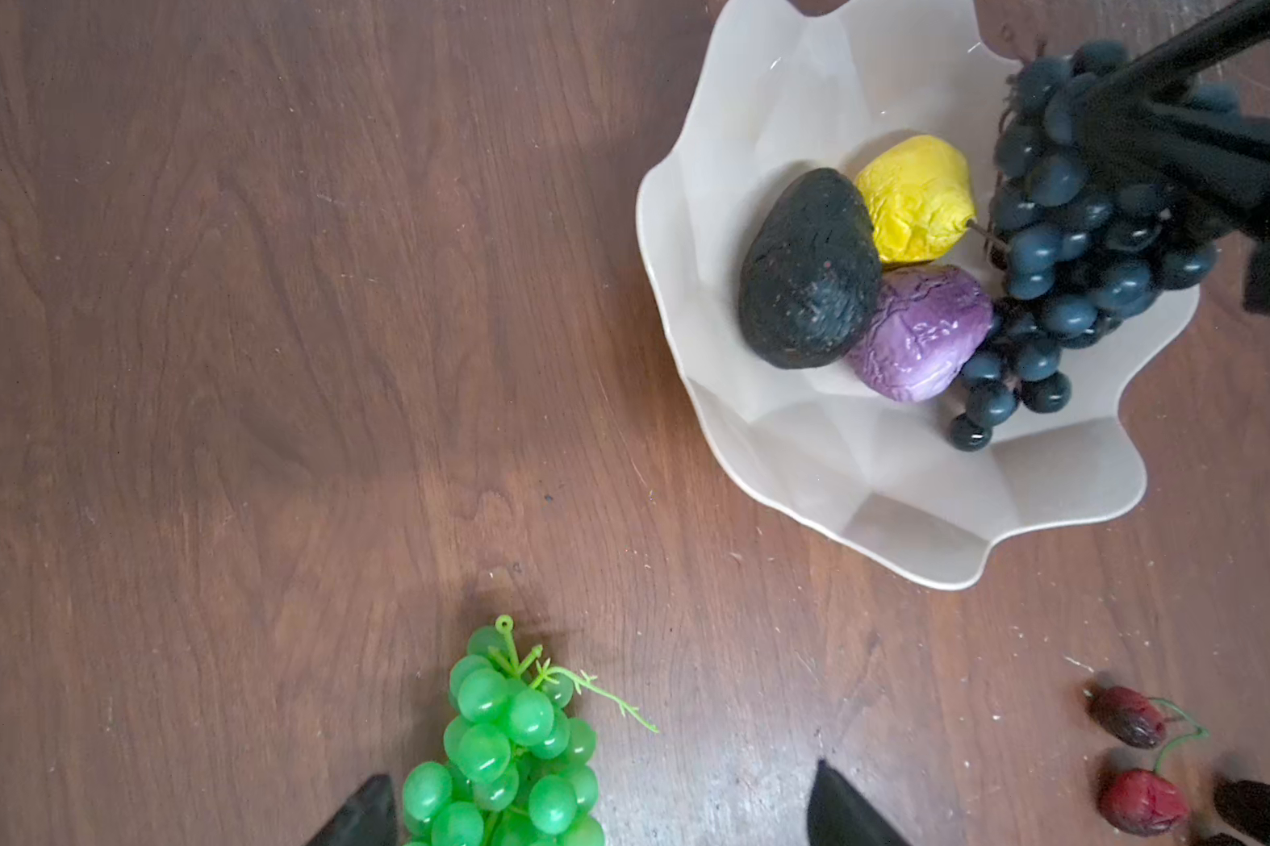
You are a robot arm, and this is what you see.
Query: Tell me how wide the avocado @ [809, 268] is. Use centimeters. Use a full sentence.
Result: To grasp the avocado @ [809, 268], the gripper must open about 6.1 centimeters.
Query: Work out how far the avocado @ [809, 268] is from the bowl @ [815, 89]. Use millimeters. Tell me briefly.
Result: Straight-line distance, the avocado @ [809, 268] to the bowl @ [815, 89]: 101 millimeters.
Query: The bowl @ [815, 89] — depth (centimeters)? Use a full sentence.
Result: From the lens, the bowl @ [815, 89] is about 26.3 centimeters away.
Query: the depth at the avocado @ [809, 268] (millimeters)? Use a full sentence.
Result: The avocado @ [809, 268] sits 228 millimeters from the camera.
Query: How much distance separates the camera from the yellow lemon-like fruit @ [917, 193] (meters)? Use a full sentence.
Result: From the lens, the yellow lemon-like fruit @ [917, 193] is about 0.244 meters away.
